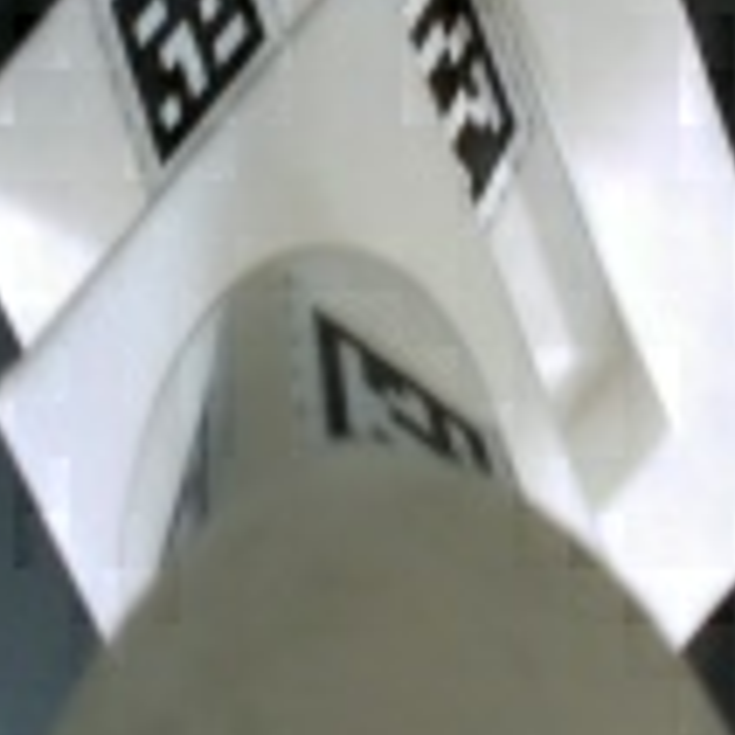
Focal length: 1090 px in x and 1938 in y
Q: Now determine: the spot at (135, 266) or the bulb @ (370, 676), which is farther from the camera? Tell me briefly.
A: The spot at (135, 266) is farther.
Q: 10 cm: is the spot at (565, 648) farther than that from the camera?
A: no
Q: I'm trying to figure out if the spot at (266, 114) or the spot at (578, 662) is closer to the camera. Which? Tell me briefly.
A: The spot at (578, 662), by the look of it.
